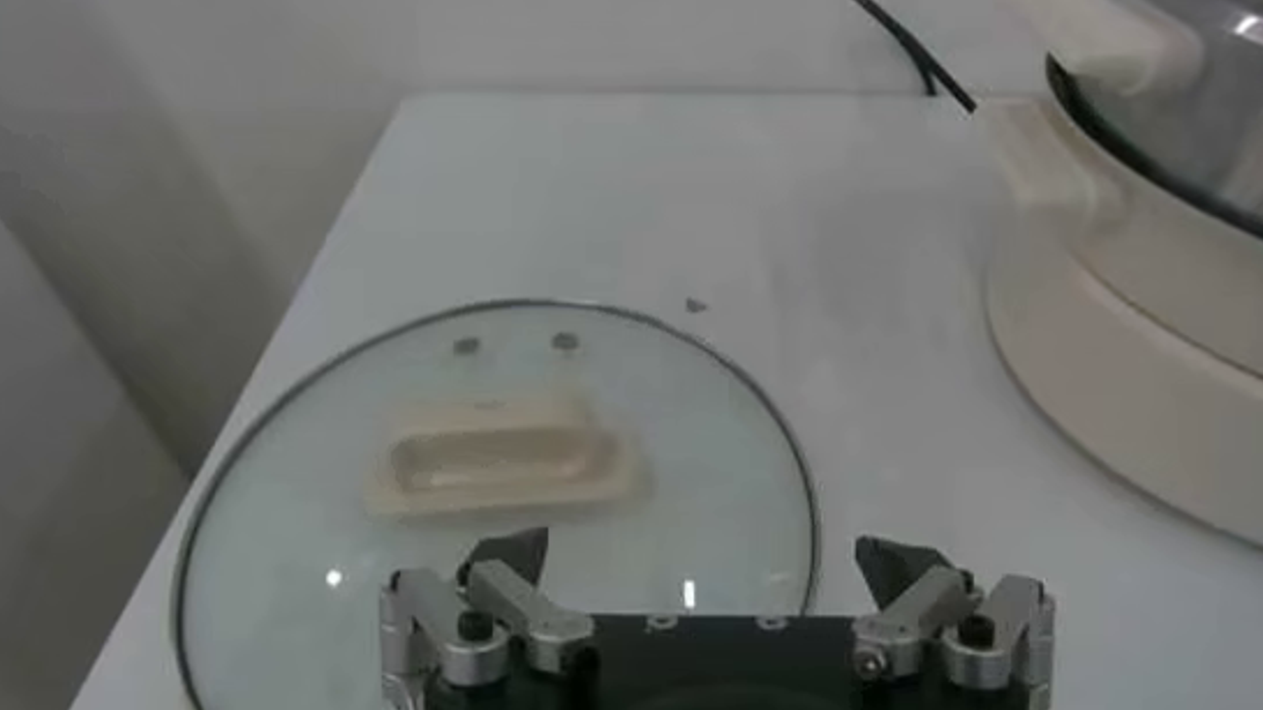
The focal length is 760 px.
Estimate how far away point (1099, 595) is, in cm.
33.0
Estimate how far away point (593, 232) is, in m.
0.510
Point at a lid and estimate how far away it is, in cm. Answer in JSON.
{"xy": [683, 519], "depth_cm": 35.1}
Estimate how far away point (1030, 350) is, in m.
0.398
